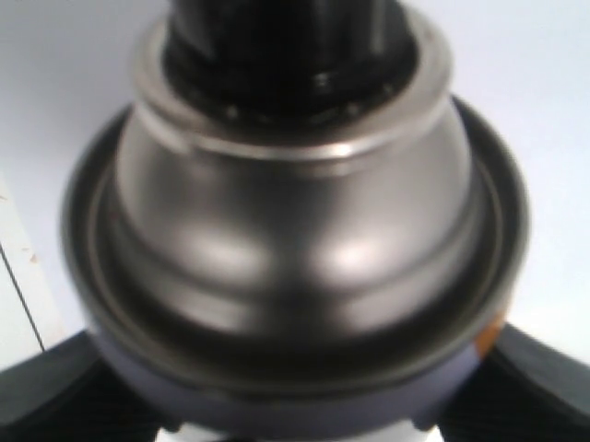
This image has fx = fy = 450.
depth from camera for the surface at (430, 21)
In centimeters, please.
15.6
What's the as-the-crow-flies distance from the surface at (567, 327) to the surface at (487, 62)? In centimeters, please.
12.8
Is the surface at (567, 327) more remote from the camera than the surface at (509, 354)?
Yes.
